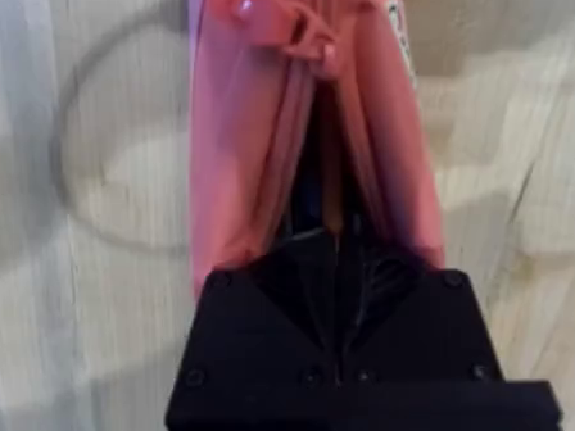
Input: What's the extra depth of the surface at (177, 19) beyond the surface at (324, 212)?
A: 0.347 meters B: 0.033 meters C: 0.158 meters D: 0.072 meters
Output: B
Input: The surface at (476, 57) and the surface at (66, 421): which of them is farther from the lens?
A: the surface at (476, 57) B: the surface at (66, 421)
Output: B
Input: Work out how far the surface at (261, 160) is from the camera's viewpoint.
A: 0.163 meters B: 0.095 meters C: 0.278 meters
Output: A
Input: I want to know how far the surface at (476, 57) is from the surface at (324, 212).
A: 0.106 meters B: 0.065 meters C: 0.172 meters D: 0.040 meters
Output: A
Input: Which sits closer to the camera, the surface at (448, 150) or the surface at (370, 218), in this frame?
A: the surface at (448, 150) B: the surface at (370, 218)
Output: B
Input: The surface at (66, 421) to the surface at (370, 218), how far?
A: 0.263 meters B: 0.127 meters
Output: A
